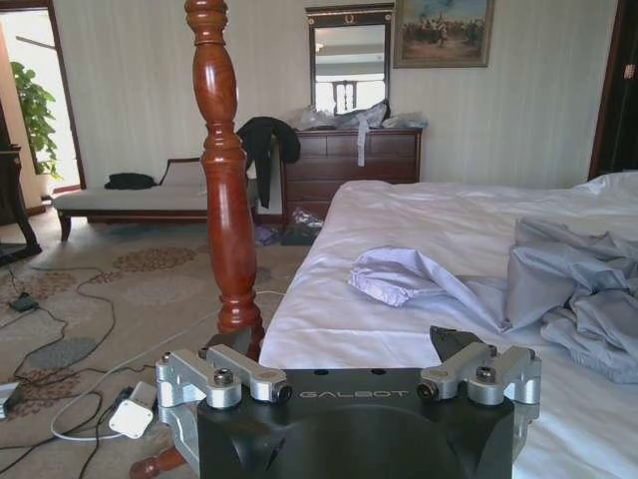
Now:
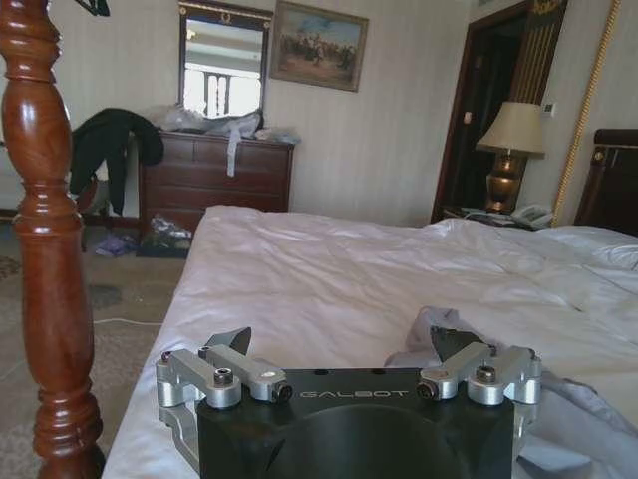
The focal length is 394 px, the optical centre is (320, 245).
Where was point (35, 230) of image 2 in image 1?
[214, 159]
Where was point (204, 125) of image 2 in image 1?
[335, 121]
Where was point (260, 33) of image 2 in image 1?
[382, 27]
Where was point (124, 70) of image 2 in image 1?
[264, 84]
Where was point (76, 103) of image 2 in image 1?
hidden
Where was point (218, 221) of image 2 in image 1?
[351, 190]
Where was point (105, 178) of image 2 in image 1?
[254, 176]
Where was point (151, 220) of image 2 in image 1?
[292, 213]
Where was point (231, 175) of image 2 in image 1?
[362, 165]
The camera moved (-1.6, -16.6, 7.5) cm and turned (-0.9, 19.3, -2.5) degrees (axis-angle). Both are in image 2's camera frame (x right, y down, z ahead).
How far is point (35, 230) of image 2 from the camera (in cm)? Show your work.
Match in image 1: (214, 159)
Lens distortion: small
With the camera's turn undone = (214, 159) rotated by (0.9, -19.3, 2.5) degrees = (55, 129)
Parallax in y = 129 - 230 = -101 px
Pixels from centre = 129 - 245 = -116 px
Depth = (focal length * move down - pixels from centre * move ahead) / parallax = (394 * (-16.6) - (-116) * 7.5) / (-101) = (-6540.4 - (-870)) / (-101) = -5670.4 / (-101) = 56.1 cm
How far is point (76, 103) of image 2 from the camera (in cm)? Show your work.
Match in image 1: hidden, so can't triangulate
Estimated depth ~ 316.3 cm
